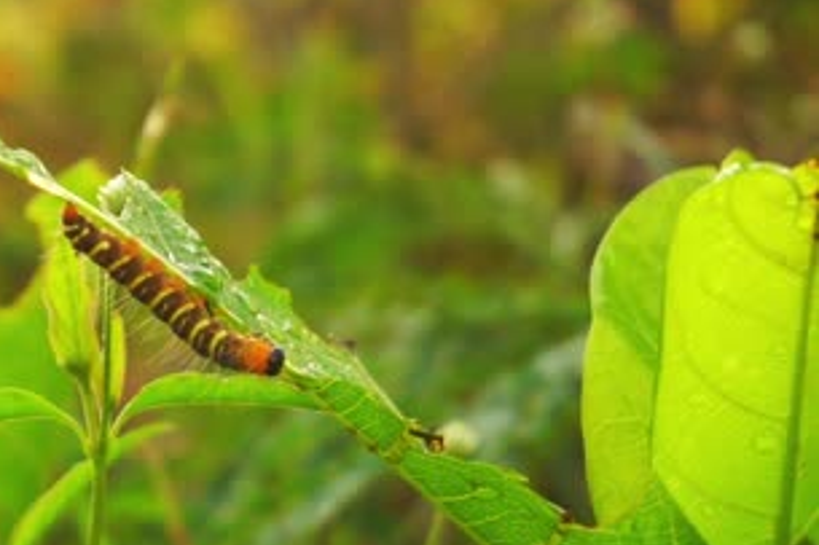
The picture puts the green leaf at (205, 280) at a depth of 39.3 centimeters.
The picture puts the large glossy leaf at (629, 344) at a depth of 44.1 centimeters.
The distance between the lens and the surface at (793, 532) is 41.2 centimeters.
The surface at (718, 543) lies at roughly 41.3 centimeters from the camera.
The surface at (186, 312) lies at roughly 41.1 centimeters from the camera.
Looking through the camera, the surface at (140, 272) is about 40.3 centimeters away.
